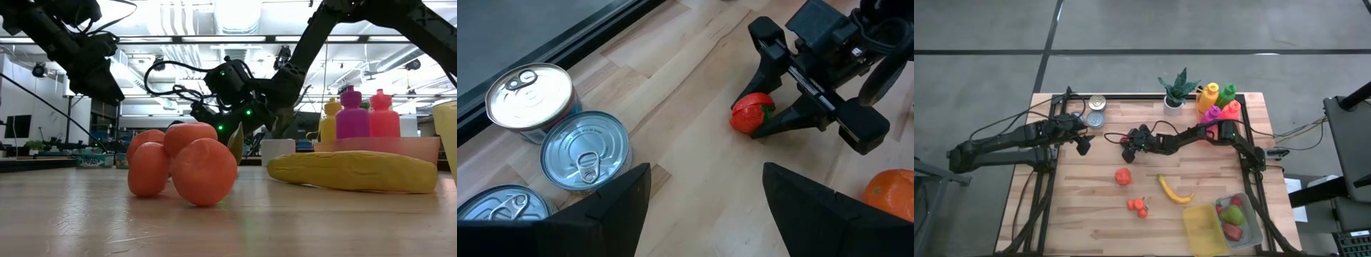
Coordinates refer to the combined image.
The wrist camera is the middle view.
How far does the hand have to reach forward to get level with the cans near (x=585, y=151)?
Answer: 10.8 cm from the fingertips.
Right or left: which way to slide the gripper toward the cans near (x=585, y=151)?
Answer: From what I can see, left.
